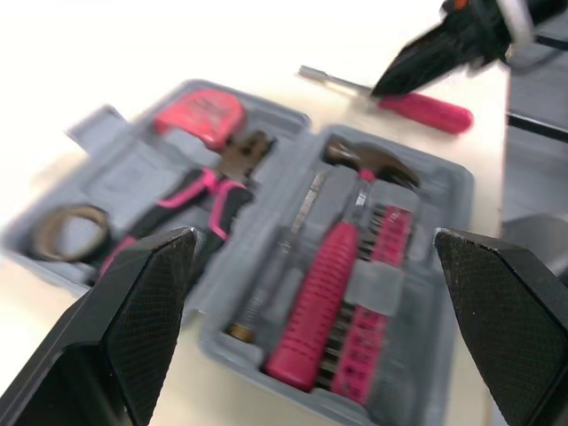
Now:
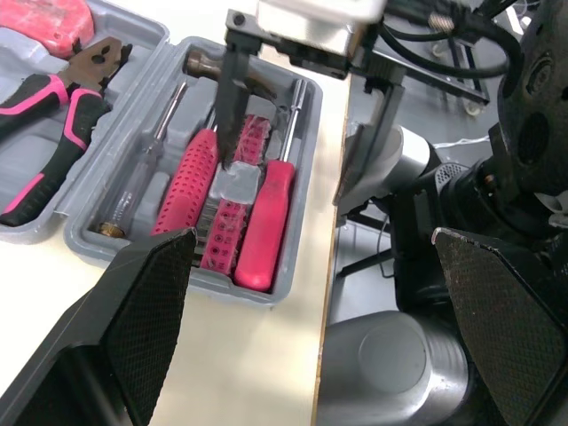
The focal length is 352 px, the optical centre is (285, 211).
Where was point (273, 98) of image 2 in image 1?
[415, 187]
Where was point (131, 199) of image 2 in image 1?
[264, 298]
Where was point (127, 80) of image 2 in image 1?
[269, 171]
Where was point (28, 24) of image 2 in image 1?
[194, 123]
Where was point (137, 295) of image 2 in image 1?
on the gripper
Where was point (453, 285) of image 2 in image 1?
on the gripper
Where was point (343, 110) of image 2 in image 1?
[497, 199]
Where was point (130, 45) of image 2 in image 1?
[273, 137]
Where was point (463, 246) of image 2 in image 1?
on the gripper
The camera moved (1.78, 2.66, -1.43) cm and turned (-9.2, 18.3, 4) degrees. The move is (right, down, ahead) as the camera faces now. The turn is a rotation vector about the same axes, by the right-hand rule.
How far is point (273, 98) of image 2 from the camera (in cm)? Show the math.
Match in image 1: (415, 187)
Lens distortion: small
Corrected for the turn = (415, 187) rotated by (9.2, -18.3, -4) degrees = (295, 127)
Parallax in y = 127 − 98 = 29 px
Pixels from centre = 127 − 211 = -84 px
Depth = (focal length × move down − pixels from centre × move ahead) / parallax = (352 × 2.66 − (-84) × (-1.43)) / 29 = (936.32 − 120.12) / 29 = 816.2 / 29 = 28.1 cm
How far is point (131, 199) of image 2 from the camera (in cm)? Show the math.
Match in image 1: (264, 298)
Lens distortion: small
Corrected for the turn = (264, 298) rotated by (9.2, -18.3, -4) degrees = (152, 249)
Parallax in y = 249 − 199 = 50 px
Pixels from centre = 249 − 211 = 38 px
Depth = (focal length × move down − pixels from centre × move ahead) / parallax = (352 × 2.66 − 38 × (-1.43)) / 50 = (936.32 − (-54.34)) / 50 = 990.66 / 50 = 19.8 cm
